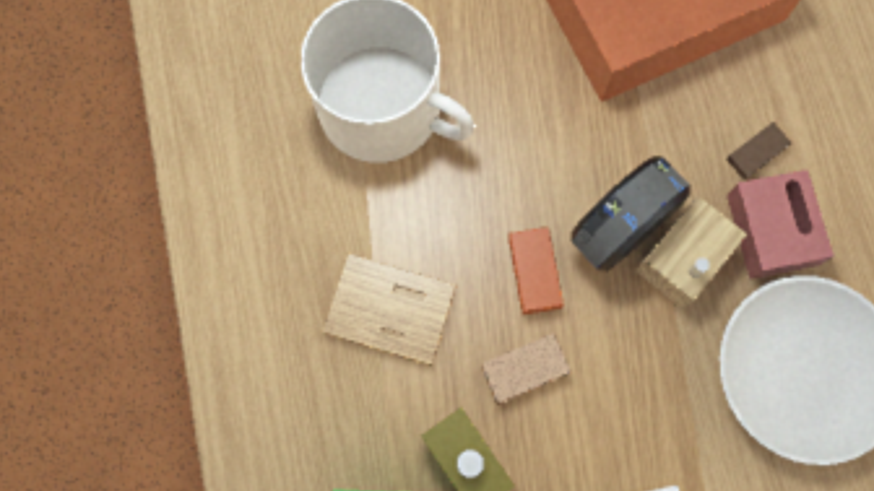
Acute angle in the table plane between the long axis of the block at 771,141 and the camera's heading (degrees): 57
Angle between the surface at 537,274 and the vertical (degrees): 90
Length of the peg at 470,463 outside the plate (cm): 1.6
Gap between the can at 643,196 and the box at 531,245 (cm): 1.5
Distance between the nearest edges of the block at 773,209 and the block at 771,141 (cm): 0.8
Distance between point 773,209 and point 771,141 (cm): 6.2
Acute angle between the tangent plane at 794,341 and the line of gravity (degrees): 90
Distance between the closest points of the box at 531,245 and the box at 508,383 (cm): 1.7
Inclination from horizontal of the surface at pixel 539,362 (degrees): 0
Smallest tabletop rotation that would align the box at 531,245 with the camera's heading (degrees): 5
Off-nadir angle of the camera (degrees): 12
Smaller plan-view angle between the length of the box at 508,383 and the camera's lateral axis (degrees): 23
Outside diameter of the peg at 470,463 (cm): 1.6
